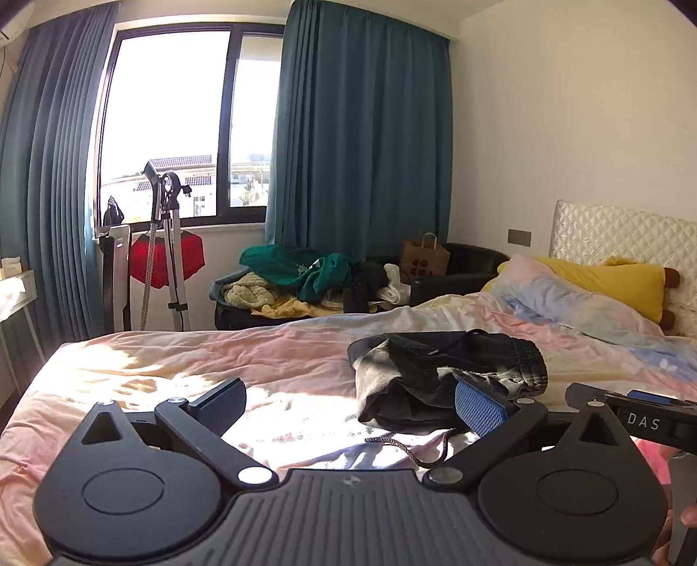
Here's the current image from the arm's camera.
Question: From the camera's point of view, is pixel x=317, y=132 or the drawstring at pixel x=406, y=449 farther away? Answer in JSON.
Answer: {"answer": "pixel x=317, y=132"}

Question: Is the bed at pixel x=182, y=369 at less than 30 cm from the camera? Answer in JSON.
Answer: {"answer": false}

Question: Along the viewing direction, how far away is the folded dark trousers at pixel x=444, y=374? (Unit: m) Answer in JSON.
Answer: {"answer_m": 0.493}

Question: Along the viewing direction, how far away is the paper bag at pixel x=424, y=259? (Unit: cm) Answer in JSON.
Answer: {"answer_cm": 198.1}

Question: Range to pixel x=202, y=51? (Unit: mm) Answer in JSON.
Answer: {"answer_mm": 1512}

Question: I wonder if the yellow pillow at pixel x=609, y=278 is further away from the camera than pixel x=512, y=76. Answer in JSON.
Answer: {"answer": false}

